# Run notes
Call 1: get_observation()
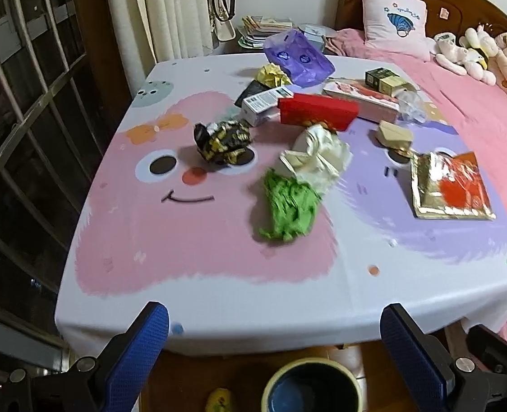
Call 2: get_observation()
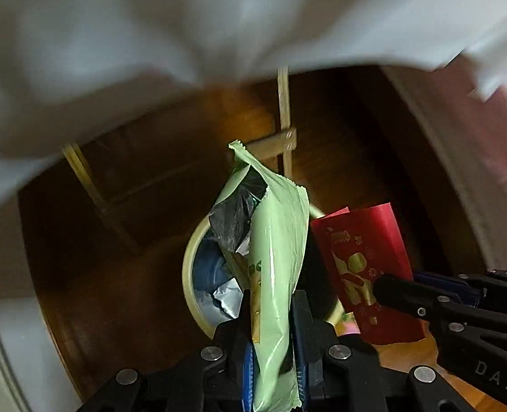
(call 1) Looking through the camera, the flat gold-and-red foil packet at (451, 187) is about thirteen inches away.
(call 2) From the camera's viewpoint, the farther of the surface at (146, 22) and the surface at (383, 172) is the surface at (383, 172).
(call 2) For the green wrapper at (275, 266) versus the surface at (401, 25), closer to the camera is the green wrapper at (275, 266).
